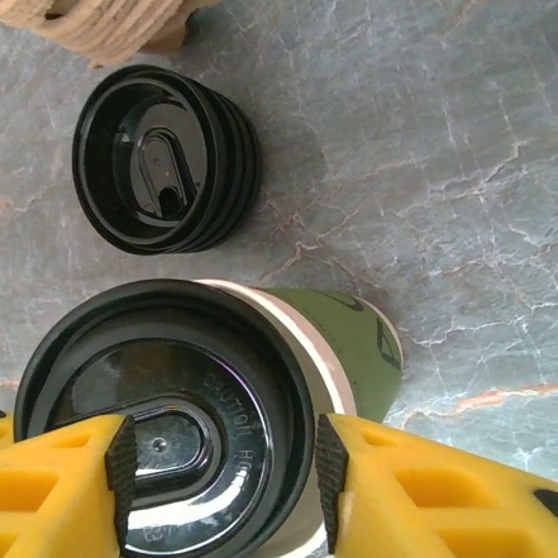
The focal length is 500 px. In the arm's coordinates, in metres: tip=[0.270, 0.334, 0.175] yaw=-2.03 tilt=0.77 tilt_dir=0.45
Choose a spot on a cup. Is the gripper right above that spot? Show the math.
Cup: at (343, 346)
Going straight down, the gripper lands at: (337, 378)
Offset right in the picture ≈ -0.009 m
Offset up in the picture ≈ 0.003 m
Picture right, in the arm's axes = (cos(yaw), sin(yaw)) = (cos(-2.03), sin(-2.03)) = (-0.443, -0.896)
Picture up, in the arm's axes = (-sin(yaw), cos(yaw)) = (0.896, -0.443)
Move = offset right × picture right + offset up × picture up = -0.009 × (-0.443, -0.896) + 0.003 × (0.896, -0.443) = (0.007, 0.007) m
New position = tip + move = (0.270, 0.334) + (0.007, 0.007) = (0.277, 0.341) m
Distance to move = √(0.007² + 0.007²) = 0.010 m
Lined up (within 0.02 m)? 0.010 < 0.02, so yes
